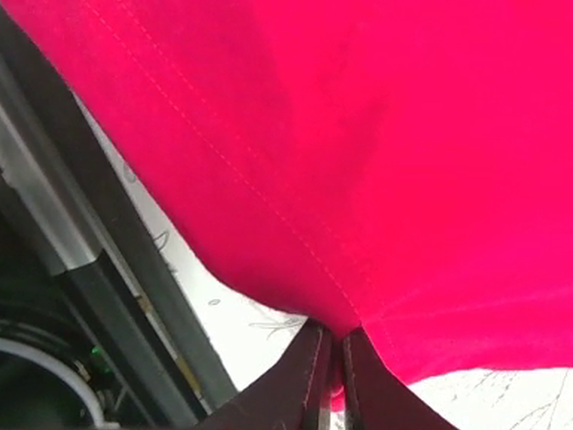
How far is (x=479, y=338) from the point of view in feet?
0.593

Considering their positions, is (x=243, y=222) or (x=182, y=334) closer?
(x=243, y=222)

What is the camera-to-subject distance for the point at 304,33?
0.488 feet

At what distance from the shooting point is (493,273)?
0.169 meters

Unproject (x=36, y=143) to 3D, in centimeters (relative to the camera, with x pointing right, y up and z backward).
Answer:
(-7.2, 2.0, -17.8)

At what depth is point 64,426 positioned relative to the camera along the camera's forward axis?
0.553 feet

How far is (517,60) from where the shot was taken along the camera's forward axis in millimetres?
155

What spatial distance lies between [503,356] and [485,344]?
0.036ft

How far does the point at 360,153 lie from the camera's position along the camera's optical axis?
0.520ft

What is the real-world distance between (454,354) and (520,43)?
95mm

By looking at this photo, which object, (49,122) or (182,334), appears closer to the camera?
(49,122)

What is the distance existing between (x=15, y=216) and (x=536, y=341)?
6.67 inches

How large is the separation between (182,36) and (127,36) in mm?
13

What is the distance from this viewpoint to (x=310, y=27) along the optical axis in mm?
148

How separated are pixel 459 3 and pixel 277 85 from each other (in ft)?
0.164

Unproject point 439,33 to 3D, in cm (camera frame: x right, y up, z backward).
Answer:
(3.9, 4.6, -15.0)

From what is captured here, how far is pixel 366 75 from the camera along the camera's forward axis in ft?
0.498

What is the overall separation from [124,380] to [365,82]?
13.0cm

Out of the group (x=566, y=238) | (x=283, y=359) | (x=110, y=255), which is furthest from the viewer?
(x=110, y=255)

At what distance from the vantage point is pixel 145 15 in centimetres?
14.4

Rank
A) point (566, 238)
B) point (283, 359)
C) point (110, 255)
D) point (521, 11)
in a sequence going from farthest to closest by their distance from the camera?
point (110, 255) > point (566, 238) > point (521, 11) > point (283, 359)

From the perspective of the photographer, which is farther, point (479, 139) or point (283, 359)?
point (479, 139)

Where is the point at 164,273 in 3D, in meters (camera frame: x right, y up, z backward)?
(-0.039, -0.019, -0.191)
